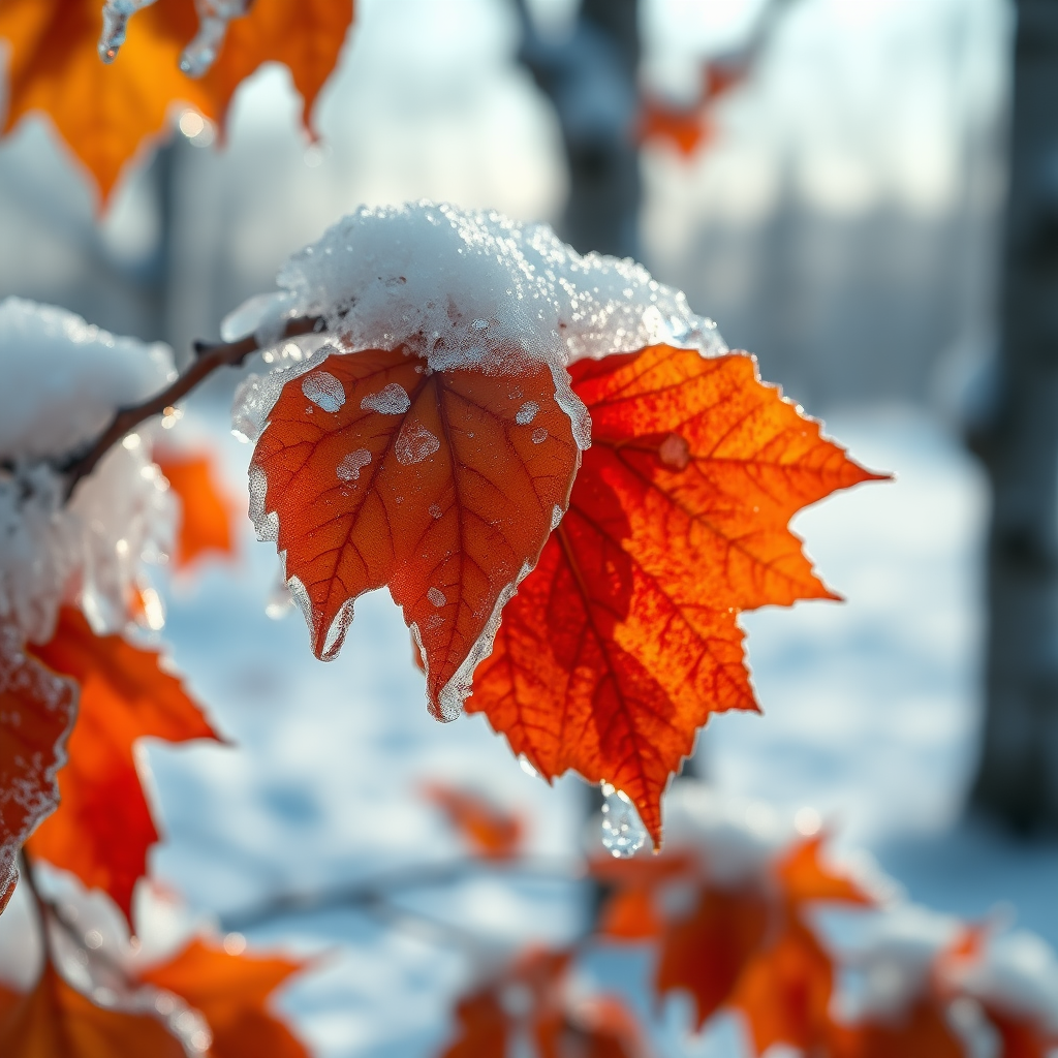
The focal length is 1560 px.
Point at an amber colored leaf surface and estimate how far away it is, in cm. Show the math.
Pixel: (657, 570)
Edge pixels: (560, 774), (750, 359)
Size in pixels = sqrt((750 - 560)**2 + (774 - 359)**2) = 456 px
Physical size ~ 7.5 cm
Depth = focal length * physical size / size in pixels = 1560 * 7.5 / 456 = 25.7 cm
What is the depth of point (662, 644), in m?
0.256
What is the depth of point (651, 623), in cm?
25.6
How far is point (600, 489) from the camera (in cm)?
25.9
